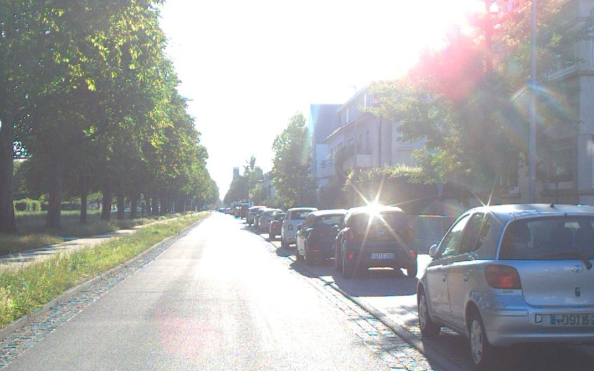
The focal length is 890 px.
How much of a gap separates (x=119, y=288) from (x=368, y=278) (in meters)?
5.10

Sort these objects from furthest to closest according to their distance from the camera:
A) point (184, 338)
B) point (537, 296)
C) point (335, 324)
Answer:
point (335, 324)
point (184, 338)
point (537, 296)

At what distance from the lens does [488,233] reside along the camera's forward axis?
8762 millimetres

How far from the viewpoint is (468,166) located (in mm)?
22673

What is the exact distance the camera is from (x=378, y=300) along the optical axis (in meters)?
14.2

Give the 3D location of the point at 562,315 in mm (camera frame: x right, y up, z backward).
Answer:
(2265, -1063, -7794)

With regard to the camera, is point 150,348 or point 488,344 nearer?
point 488,344

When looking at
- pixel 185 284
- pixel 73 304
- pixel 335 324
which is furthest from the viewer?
pixel 185 284

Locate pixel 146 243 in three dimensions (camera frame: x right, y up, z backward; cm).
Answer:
(-560, -206, -3288)

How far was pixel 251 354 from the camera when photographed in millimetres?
8948

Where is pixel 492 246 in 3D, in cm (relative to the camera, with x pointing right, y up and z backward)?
(182, -54, -845)

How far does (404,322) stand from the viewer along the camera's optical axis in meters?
11.7

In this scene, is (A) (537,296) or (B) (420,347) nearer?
(A) (537,296)

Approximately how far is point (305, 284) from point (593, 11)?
11.0m

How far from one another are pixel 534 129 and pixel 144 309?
1428 cm

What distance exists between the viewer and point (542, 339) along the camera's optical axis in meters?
8.69

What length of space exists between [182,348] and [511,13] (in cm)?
1630

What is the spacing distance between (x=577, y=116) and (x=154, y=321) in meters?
17.1

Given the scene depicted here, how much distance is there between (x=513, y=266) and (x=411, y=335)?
8.51 feet

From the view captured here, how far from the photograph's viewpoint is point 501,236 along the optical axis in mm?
8334

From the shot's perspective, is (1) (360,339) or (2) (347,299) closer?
(1) (360,339)

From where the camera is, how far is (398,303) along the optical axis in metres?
13.7

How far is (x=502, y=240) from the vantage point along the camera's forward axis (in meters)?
8.39
